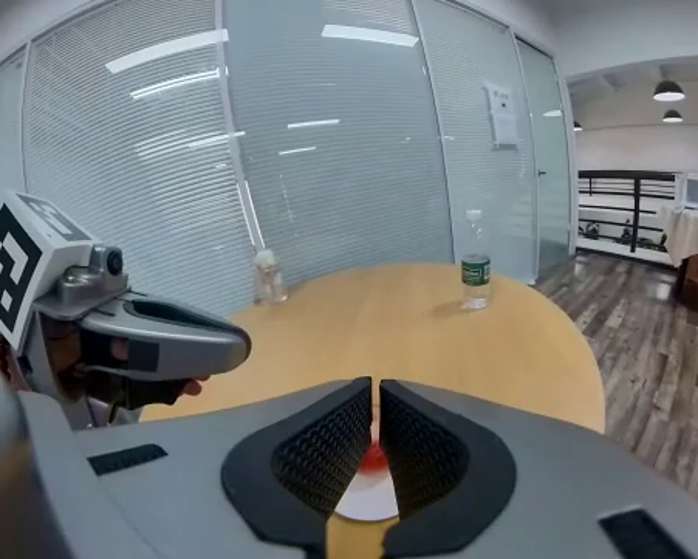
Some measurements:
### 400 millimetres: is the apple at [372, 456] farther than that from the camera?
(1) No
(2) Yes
1

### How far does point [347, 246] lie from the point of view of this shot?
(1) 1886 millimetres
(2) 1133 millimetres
2

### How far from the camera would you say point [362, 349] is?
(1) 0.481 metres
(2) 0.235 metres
1

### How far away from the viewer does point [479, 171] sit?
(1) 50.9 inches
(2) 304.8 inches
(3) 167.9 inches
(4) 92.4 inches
1

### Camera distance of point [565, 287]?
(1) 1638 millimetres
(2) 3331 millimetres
1

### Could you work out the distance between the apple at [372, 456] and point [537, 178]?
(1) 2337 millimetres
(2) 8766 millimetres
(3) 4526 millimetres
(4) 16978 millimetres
1

